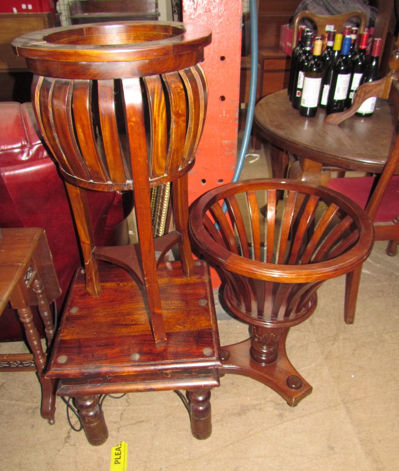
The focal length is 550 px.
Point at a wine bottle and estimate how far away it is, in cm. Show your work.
Location: (312, 82)
Edges: (307, 116), (319, 37)
Apparent size = sqrt((319 - 307)**2 + (116 - 37)**2) = 80 px
Real size ~ 28.0 cm
Depth = focal length * real size / apparent size = 550 * 28.0 / 80 = 192.5 cm
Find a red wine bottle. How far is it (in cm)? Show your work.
Location: (340, 80)
Edges: (334, 112), (348, 36)
Apparent size = sqrt((348 - 334)**2 + (112 - 36)**2) = 77 px
Real size ~ 27.5 cm
Depth = focal length * real size / apparent size = 550 * 27.5 / 77 = 196.4 cm
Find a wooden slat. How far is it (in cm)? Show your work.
Location: (142, 201)
Edges: (129, 78), (157, 344)
Apparent size = sqrt((157 - 129)**2 + (344 - 78)**2) = 267 px
Real size ~ 62.0 cm
Depth = focal length * real size / apparent size = 550 * 62.0 / 267 = 127.7 cm
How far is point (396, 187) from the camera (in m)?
1.996
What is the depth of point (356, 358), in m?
1.874
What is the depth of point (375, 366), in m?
1.847
